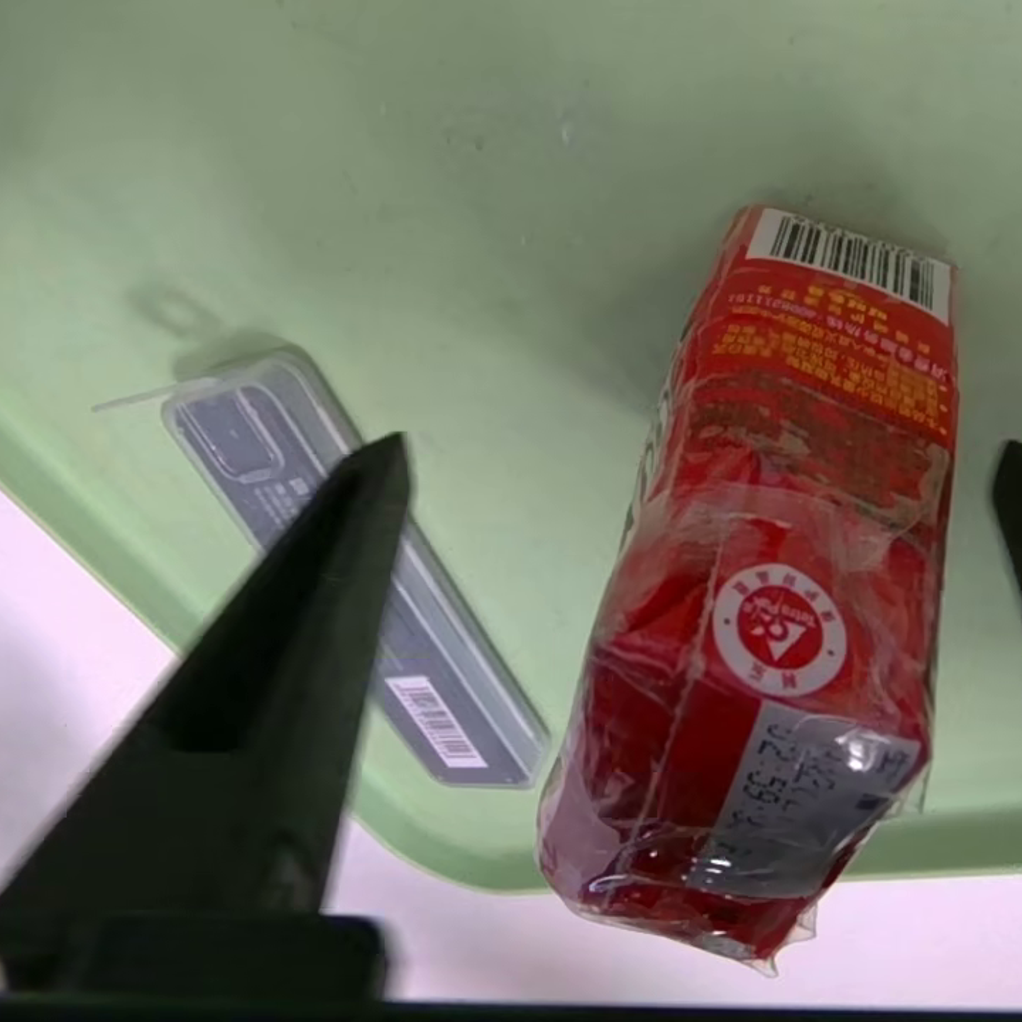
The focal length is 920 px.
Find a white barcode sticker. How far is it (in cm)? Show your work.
Location: (791, 239)
Edge pixels: (755, 228), (949, 294)
Apparent size = sqrt((949 - 755)^2 + (294 - 228)^2) = 205 px
Actual size ≈ 2.8 cm
Distance from the camera = focal length * actual size / apparent size = 920 * 2.8 / 205 = 12.6 cm
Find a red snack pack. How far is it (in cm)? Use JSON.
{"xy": [747, 750], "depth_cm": 7.6}
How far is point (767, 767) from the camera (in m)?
0.076
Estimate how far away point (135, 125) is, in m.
0.170
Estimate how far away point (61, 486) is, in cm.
24.4
